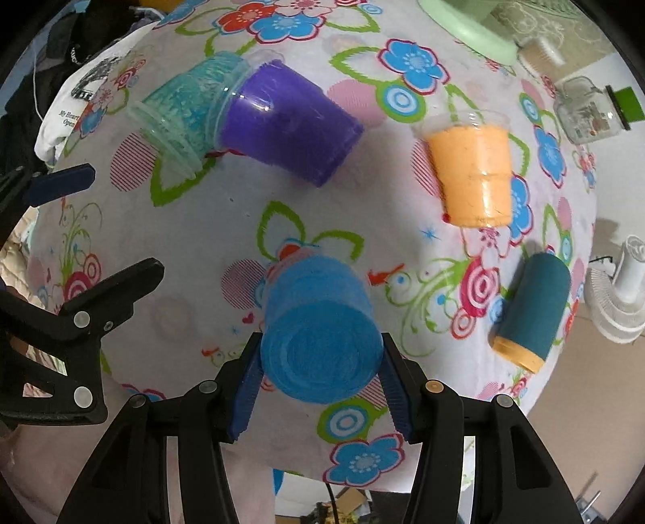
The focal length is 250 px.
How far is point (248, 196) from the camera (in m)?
0.170
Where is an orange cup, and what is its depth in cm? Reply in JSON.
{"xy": [469, 148], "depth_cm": 12.4}
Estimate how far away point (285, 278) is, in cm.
11.5
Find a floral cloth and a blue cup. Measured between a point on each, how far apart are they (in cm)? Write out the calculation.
Floral cloth: pixel (225, 228), depth ~ 17.0 cm
Blue cup: pixel (321, 350), depth ~ 9.5 cm
Offset in the image plane ~ 9.5 cm
Depth offset = 17.0 - 9.5 = 7.5 cm
Total distance = sqrt(offset in the image plane**2 + depth offset**2) = sqrt(9.5**2 + 7.5**2) = 12.1 cm
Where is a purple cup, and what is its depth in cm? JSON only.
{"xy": [278, 119], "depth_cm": 11.0}
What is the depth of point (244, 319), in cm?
17.8
